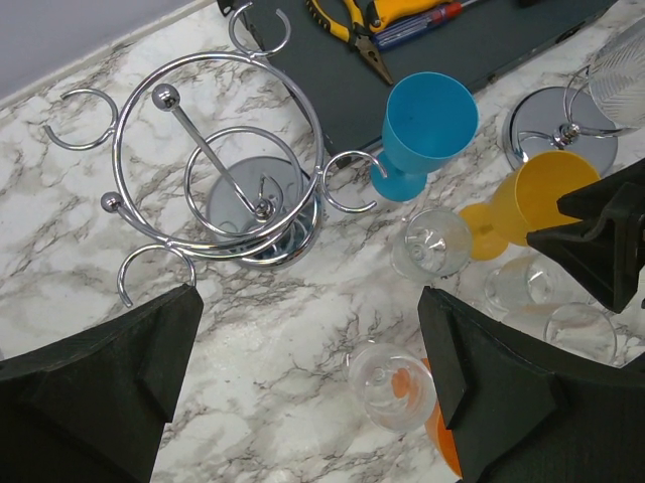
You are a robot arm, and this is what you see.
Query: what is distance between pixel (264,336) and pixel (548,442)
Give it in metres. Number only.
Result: 0.439
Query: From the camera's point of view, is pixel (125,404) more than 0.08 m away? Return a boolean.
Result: true
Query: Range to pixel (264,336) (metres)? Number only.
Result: 0.484
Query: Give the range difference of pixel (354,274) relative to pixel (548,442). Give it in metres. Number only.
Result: 0.432
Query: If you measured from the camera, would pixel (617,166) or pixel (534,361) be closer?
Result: pixel (534,361)
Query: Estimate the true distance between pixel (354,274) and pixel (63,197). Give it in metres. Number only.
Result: 0.389
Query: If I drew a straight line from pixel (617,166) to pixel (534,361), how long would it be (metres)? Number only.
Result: 0.585
